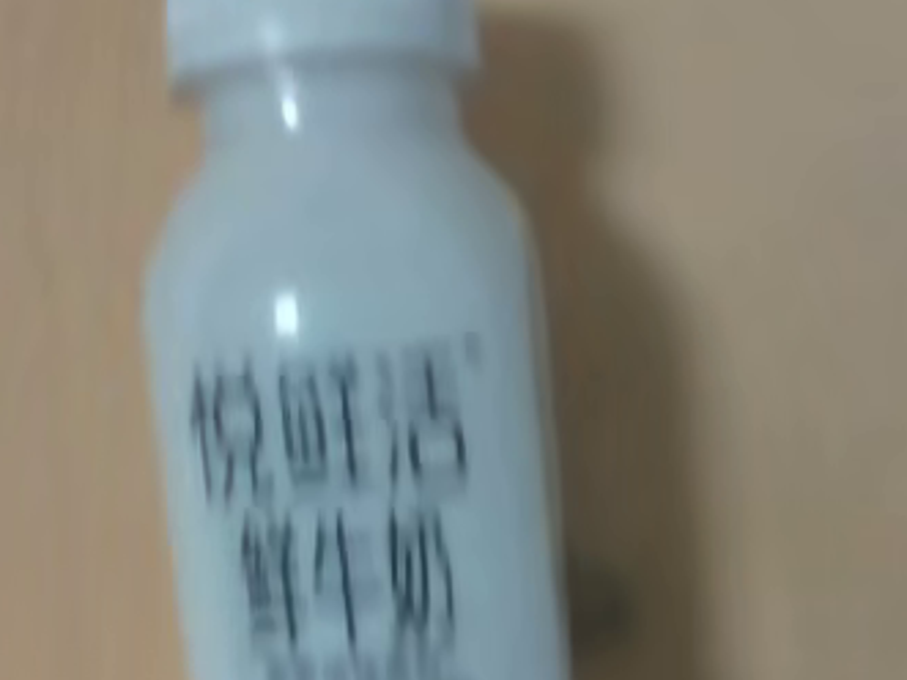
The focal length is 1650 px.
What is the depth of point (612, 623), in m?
0.269
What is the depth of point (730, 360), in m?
0.265
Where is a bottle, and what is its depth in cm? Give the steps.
Location: (360, 483)
Opposite edges: (167, 508), (554, 470)
Span in the image = √((554 − 167)² + (508 − 470)²) = 389 px
Actual span ≈ 5.1 cm
Distance from the camera = focal length × actual span / span in the image = 1650 × 5.1 / 389 = 21.6 cm
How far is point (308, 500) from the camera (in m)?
0.206
